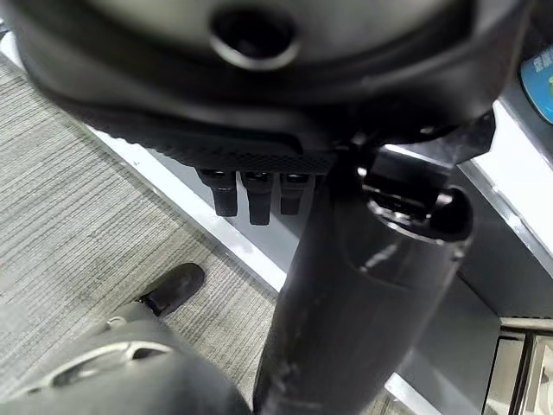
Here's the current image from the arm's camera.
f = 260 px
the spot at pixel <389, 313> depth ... 2.5 inches
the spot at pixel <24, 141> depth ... 19.6 inches
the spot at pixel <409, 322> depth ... 2.5 inches
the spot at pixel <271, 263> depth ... 18.7 inches
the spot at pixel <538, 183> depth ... 6.2 inches
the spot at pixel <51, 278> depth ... 18.6 inches
